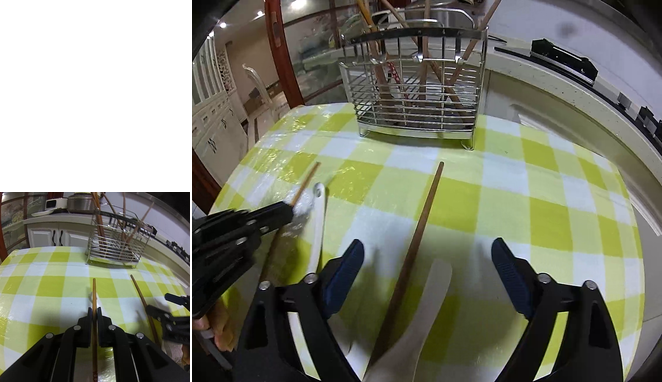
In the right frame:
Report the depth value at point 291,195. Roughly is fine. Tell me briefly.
Estimated at 185 millimetres.
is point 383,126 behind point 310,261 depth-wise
Yes.
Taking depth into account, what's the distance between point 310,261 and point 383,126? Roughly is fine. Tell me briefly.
I get 171 millimetres.
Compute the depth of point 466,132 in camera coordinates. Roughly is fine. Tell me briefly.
About 197 millimetres.
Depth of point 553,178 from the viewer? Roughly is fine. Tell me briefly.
Point 553,178 sits about 196 millimetres away.
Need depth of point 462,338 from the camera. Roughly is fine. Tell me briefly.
Point 462,338 sits about 103 millimetres away.
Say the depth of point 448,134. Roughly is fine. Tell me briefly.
Maybe 200 millimetres.
